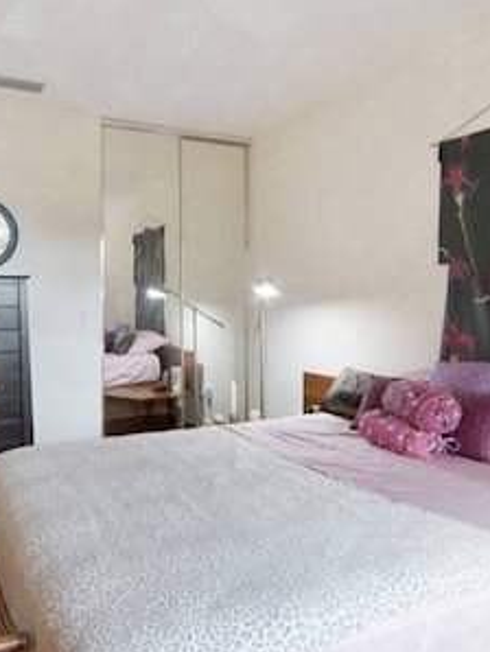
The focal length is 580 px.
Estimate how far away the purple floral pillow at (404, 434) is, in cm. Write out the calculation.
Opposite edges: (358, 418), (438, 455)
Real span: about 36.7 cm
Span in the image = sqrt((438 - 358)^2 + (455 - 418)^2) = 88 px
Depth = focal length * real span / span in the image = 580 * 36.7 / 88 = 241.9 cm
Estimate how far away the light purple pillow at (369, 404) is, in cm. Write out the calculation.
Opposite edges: (376, 374), (356, 430)
Real span: about 29.1 cm
Span in the image = sqrt((376 - 356)^2 + (430 - 374)^2) = 59 px
Depth = focal length * real span / span in the image = 580 * 29.1 / 59 = 286.1 cm
